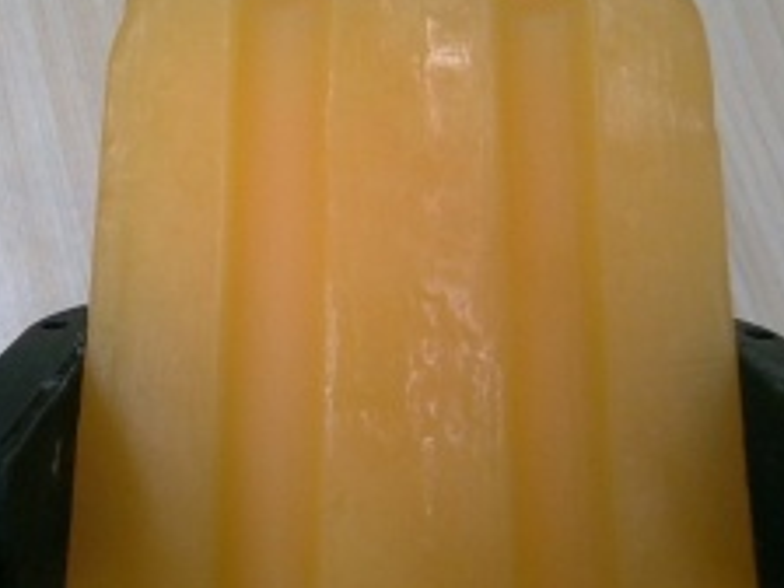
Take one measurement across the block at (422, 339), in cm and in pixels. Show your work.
Physical size ≈ 6.8 cm
Edges: (89, 339), (733, 339)
Size in the image = 733 − 89 = 644 px
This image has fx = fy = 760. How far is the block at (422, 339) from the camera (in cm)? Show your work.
Distance from the camera = focal length × physical size / size in the image = 760 × 6.8 / 644 = 8.0 cm
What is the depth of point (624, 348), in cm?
7.8
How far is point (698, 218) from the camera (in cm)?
8.1
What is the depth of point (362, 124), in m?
0.082
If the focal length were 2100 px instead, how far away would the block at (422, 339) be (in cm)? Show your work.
Distance from the camera = focal length × physical size / size in the image = 2100 × 6.8 / 644 = 22.2 cm
